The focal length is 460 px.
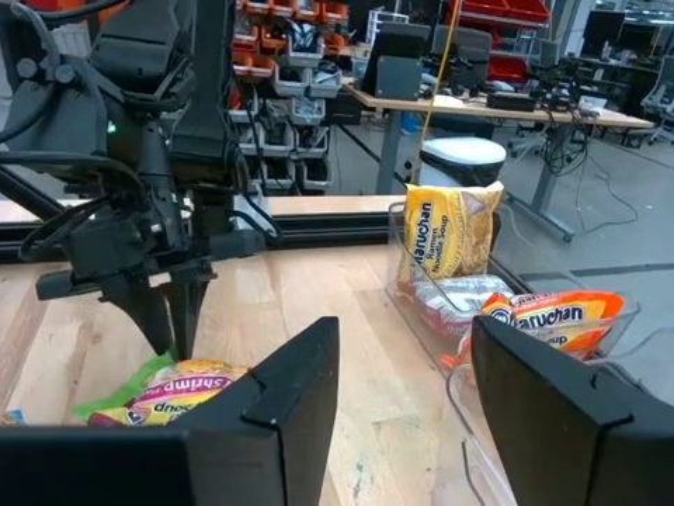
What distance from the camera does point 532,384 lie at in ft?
0.239

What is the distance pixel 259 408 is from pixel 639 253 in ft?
10.816

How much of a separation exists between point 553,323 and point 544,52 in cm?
410.5

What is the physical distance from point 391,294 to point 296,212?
0.228 metres

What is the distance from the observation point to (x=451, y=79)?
2626mm

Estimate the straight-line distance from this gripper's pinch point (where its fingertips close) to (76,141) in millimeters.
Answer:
266

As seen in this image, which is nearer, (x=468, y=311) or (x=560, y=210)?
(x=468, y=311)

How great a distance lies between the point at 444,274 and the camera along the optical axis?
54.0 cm

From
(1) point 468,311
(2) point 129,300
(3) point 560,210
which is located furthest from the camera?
(3) point 560,210

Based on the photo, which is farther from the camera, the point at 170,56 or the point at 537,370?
the point at 170,56

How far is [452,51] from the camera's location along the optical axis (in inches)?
107.61

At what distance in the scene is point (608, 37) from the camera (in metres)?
4.938

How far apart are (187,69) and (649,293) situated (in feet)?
8.825

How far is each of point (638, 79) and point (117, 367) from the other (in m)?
6.420

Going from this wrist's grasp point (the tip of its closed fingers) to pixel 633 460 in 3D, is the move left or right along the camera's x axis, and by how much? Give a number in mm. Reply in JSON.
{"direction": "right", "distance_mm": 18}

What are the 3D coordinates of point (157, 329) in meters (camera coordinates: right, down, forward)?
(-0.144, 0.062, 0.373)

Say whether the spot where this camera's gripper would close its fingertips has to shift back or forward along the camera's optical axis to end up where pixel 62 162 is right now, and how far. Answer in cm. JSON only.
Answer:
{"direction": "forward", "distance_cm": 16.6}

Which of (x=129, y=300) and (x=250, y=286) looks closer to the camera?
(x=129, y=300)

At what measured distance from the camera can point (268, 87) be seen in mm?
2102

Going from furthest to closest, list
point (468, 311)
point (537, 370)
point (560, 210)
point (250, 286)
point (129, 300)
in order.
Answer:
point (560, 210)
point (250, 286)
point (468, 311)
point (129, 300)
point (537, 370)

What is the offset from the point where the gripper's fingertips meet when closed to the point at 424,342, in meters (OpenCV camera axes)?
(0.079, 0.077, 0.375)

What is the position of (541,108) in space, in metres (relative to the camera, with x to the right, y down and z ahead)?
(1.122, -0.789, 2.422)

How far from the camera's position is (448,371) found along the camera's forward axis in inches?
17.52

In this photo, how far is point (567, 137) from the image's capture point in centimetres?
267.7

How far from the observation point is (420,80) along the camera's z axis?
2.175m

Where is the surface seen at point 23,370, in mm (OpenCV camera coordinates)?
(-270, 101, 400)

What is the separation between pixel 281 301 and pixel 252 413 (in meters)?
0.470
